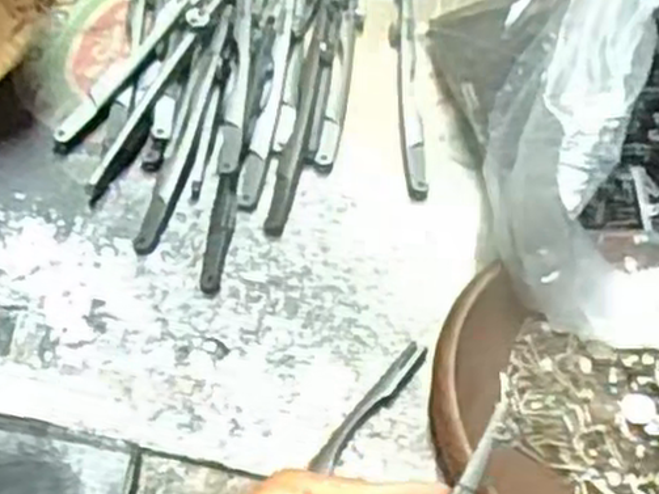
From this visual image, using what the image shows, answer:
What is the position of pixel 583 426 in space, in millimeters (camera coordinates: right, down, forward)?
(71, 50, 278)

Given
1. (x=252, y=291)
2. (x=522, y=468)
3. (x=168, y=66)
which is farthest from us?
(x=168, y=66)

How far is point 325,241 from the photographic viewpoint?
1.045 ft

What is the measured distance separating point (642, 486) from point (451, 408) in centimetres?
5.7

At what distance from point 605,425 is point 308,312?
0.09m

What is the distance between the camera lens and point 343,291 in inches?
12.19

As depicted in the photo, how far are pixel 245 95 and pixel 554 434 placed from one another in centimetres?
15.0

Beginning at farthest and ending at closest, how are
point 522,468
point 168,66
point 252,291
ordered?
point 168,66 → point 252,291 → point 522,468

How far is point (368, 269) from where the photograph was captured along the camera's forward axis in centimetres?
31.5

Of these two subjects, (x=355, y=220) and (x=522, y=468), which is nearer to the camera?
(x=522, y=468)

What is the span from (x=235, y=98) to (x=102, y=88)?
0.05m

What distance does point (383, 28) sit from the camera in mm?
370

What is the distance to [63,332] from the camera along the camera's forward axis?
293mm

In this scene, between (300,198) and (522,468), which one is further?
(300,198)

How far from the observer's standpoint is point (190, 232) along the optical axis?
31.5 cm

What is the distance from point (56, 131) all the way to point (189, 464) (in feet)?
0.41

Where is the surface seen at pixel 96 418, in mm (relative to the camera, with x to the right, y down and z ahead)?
(-67, 49, 277)

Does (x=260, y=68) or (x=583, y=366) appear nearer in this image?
(x=583, y=366)

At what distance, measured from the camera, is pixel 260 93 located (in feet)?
1.10

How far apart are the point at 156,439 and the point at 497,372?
10.0 cm

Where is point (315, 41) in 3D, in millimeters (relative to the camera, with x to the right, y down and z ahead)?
(-5, -75, 355)

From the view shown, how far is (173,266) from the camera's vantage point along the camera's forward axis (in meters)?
0.31

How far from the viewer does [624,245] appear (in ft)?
1.01
